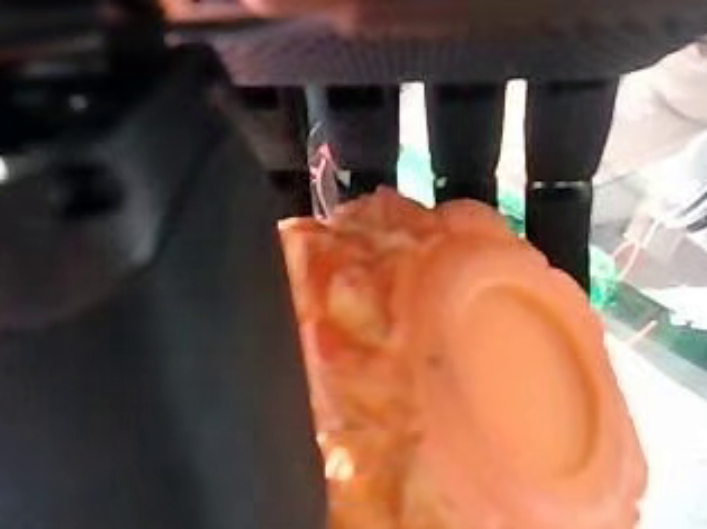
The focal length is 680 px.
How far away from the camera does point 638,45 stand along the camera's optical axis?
0.216ft

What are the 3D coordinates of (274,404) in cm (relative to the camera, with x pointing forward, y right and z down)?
(6.5, -0.7, 1.4)

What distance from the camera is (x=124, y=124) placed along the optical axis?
1.93 inches

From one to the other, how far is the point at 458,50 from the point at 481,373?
0.169 ft

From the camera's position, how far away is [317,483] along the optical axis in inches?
2.93

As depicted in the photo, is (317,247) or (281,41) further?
(317,247)

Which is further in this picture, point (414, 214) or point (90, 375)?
point (414, 214)

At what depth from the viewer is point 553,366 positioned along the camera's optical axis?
10.4 centimetres

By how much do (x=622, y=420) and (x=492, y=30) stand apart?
0.069 meters

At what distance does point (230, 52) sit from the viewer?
0.202ft

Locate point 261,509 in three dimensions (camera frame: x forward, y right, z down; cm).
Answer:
(6.4, -0.9, 2.3)

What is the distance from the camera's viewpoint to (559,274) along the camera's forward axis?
10.9 centimetres

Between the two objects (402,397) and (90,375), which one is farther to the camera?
(402,397)

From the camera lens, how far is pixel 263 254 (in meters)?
0.064

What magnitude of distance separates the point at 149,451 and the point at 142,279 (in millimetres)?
14

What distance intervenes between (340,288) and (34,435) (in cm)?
5.4

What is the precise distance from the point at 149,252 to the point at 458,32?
0.033 meters

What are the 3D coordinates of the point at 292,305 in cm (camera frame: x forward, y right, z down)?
(7.0, -0.6, 0.4)

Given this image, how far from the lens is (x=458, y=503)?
8.9cm

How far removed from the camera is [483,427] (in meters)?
0.096

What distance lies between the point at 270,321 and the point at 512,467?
4.8 centimetres
